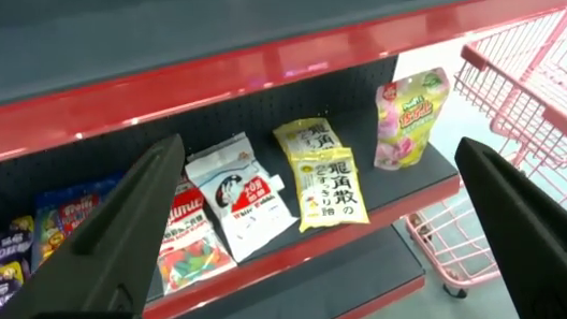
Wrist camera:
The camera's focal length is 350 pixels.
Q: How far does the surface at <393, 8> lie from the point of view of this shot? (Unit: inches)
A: 14.3 inches.
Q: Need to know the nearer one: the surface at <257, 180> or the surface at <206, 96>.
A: The surface at <206, 96>.
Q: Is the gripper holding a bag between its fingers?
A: No, it's empty.
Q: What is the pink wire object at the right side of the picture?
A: It is a pink shopping cart.
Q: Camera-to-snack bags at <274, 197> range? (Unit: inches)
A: 26.3 inches.
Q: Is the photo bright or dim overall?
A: Bright overall.
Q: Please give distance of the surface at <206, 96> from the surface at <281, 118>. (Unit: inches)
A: 19.4 inches.
